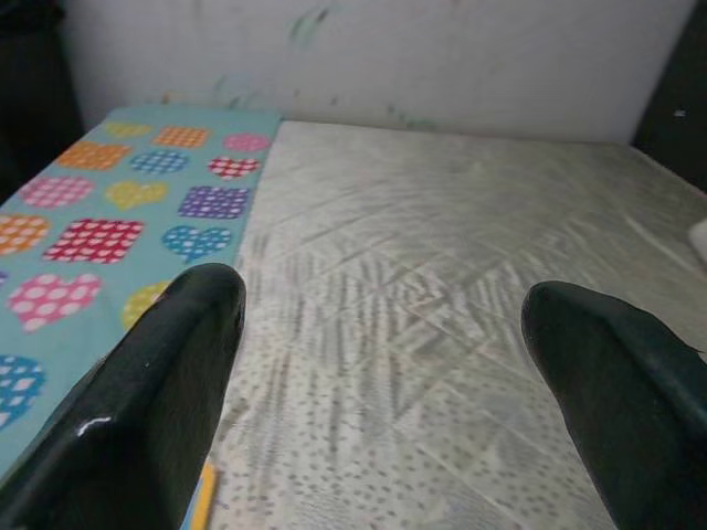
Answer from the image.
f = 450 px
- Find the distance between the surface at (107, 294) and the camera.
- 69.6 centimeters
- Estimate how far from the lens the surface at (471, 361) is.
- 65.9 centimeters
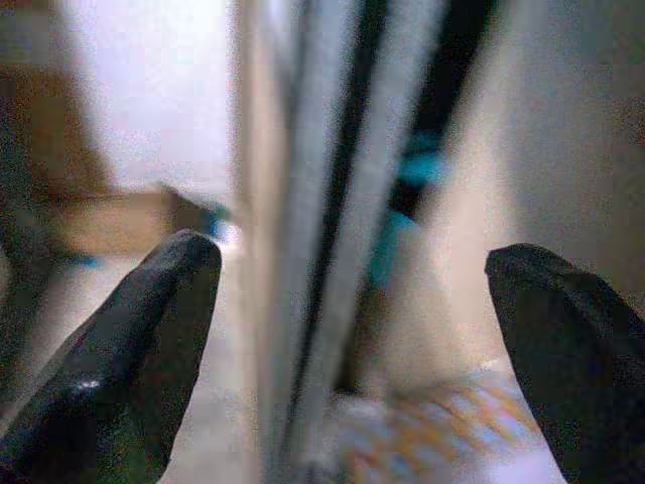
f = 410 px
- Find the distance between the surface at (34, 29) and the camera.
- 93.1 centimeters
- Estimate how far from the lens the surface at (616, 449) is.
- 6.3 centimeters
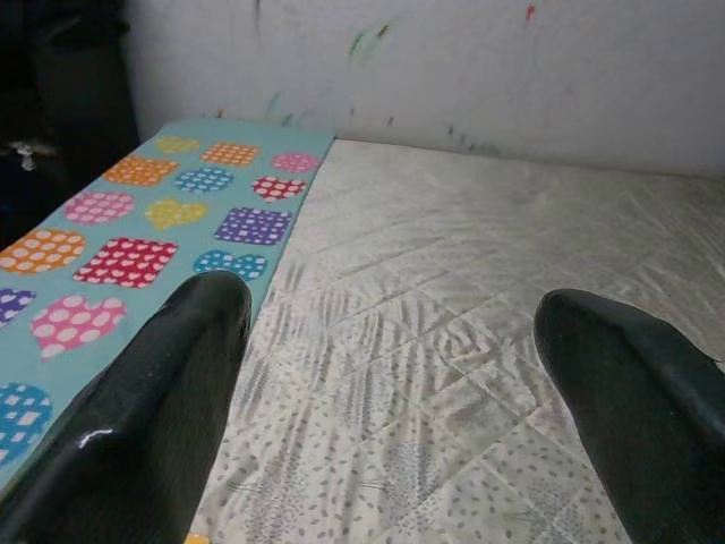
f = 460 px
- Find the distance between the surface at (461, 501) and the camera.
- 50.3 centimeters
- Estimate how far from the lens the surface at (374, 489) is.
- 50.7 centimeters
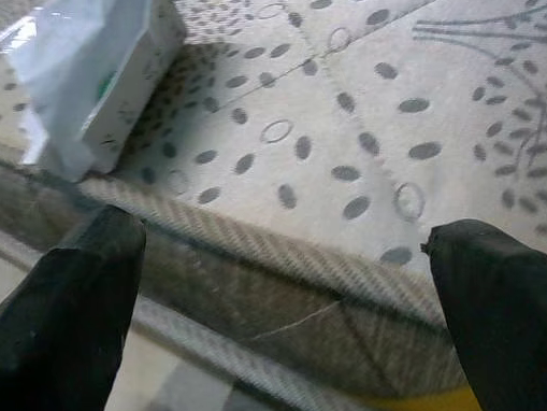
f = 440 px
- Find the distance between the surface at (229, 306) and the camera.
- 15.6 centimeters
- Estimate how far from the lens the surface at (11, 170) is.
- 20.4 centimeters
